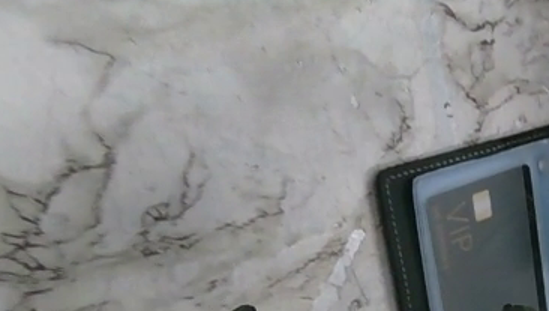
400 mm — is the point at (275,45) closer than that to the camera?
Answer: Yes
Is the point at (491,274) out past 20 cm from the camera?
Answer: Yes
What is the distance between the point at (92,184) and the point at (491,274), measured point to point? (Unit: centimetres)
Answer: My estimate is 14.9 cm.
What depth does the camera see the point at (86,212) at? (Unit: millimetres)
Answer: It's about 206 mm away.
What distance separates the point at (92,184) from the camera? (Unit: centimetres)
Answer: Roughly 20.6 cm from the viewpoint.
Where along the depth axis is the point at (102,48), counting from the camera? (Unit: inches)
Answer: 8.1 in, roughly.
